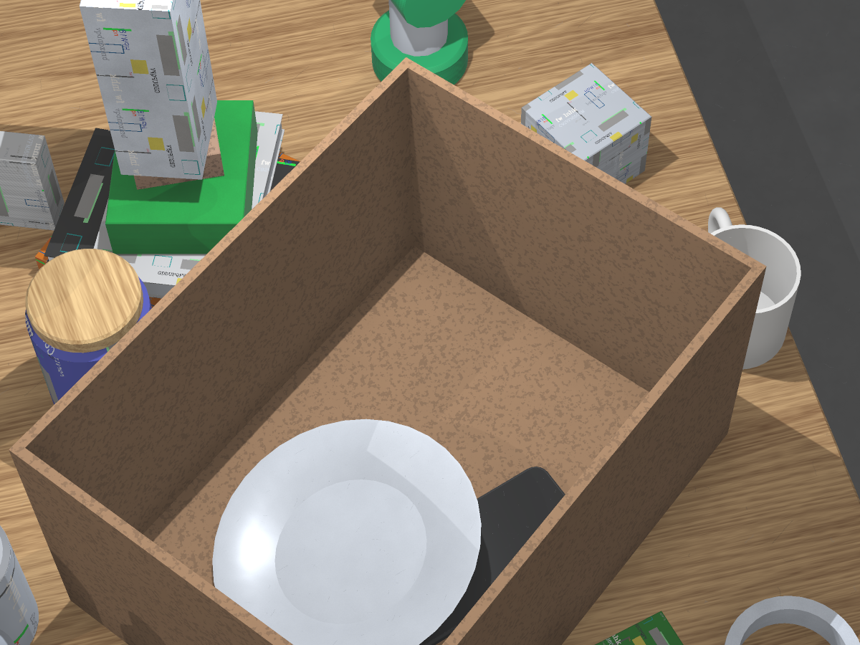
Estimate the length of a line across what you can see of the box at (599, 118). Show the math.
Actual size ≈ 9.1 cm
Opposite edges: (550, 89), (647, 146)
Size in pixels = √((647 − 550)² + (146 − 89)²) = 113 px
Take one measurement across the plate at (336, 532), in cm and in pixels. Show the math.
Actual size ≈ 19.5 cm
Opposite edges: (217, 532), (480, 532)
Size in pixels = 480 − 217 = 263 px
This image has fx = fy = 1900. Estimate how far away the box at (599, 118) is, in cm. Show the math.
Depth = focal length × actual size / size in pixels = 1900 × 9.1 / 113 = 153.0 cm
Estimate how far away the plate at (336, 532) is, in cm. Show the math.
Depth = focal length × actual size / size in pixels = 1900 × 19.5 / 263 = 140.9 cm
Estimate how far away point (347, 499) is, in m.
1.380
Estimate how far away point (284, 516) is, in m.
1.384
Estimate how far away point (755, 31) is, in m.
2.831
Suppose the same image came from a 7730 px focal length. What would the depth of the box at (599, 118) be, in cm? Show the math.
Depth = focal length × actual size / size in pixels = 7730 × 9.1 / 113 = 622.5 cm
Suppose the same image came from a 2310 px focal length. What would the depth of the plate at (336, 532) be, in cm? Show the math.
Depth = focal length × actual size / size in pixels = 2310 × 19.5 / 263 = 171.3 cm
